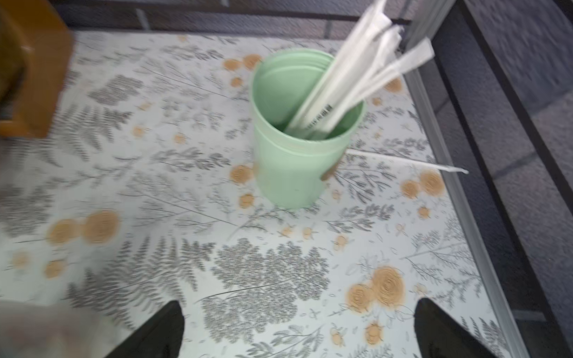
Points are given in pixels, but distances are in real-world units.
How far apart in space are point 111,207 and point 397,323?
0.38 meters

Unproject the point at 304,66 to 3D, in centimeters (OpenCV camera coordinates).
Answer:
(2.0, -10.8, 24.4)

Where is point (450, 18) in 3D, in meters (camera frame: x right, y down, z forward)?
(0.317, -0.289, 0.440)

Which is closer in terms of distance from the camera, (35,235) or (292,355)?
(292,355)

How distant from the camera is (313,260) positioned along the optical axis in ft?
0.99

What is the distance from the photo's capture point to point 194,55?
42.2 cm

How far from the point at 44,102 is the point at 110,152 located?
4.21 inches

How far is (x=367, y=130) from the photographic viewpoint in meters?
0.40

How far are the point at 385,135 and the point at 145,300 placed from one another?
1.313 feet

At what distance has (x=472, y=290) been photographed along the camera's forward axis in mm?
304

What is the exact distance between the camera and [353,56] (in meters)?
0.20

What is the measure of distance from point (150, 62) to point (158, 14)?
0.11 meters

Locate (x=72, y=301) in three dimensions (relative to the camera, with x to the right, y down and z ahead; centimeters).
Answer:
(-22.9, 12.2, 26.3)

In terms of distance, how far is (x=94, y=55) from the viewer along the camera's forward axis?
1.309 feet

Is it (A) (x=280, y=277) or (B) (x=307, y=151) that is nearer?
(B) (x=307, y=151)

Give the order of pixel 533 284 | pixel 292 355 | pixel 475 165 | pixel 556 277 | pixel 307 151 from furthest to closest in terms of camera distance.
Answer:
1. pixel 475 165
2. pixel 533 284
3. pixel 556 277
4. pixel 292 355
5. pixel 307 151

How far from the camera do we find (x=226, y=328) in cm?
26.5

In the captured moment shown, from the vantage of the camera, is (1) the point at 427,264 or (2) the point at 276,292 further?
(1) the point at 427,264

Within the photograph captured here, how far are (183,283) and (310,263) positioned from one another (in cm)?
15.3

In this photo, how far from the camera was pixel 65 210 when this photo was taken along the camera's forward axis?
299mm

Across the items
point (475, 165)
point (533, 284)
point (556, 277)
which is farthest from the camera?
point (475, 165)

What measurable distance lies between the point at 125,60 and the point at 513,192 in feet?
2.08

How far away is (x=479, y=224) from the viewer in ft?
1.25
